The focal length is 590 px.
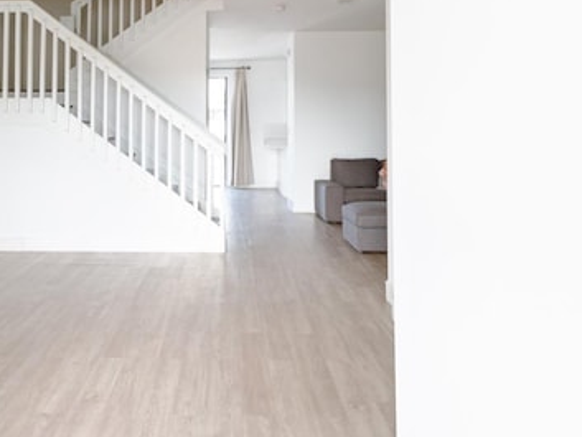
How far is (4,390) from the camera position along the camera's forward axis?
7.47 feet

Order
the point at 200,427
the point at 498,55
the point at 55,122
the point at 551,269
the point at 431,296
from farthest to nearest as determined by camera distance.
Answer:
the point at 55,122, the point at 200,427, the point at 431,296, the point at 498,55, the point at 551,269

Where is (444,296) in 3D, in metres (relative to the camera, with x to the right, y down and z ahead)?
(0.32, 0.16, 1.29)

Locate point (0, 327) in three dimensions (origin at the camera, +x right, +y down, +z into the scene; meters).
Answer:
(-1.60, 0.60, 3.11)

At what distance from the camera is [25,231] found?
18.0ft

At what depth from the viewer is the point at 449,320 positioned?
127 centimetres

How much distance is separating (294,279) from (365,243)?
131 cm

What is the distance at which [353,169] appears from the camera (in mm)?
7795

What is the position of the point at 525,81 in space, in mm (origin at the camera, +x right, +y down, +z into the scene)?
(344, -204, 909)

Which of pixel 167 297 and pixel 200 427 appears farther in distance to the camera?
pixel 167 297

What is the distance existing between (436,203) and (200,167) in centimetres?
478

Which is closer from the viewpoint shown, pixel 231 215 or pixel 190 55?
pixel 190 55

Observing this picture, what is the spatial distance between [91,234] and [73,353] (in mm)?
2992

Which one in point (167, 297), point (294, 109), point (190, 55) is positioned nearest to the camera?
point (167, 297)

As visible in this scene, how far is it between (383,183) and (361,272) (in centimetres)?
307

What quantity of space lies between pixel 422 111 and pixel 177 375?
165 centimetres

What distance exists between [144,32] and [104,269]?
3087 mm

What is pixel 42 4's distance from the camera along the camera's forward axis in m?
7.34

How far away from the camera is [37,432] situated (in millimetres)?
1936

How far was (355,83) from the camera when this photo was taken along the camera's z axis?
849cm

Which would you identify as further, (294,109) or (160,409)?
(294,109)

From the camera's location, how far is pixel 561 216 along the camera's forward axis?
0.82m

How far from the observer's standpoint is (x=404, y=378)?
163 centimetres
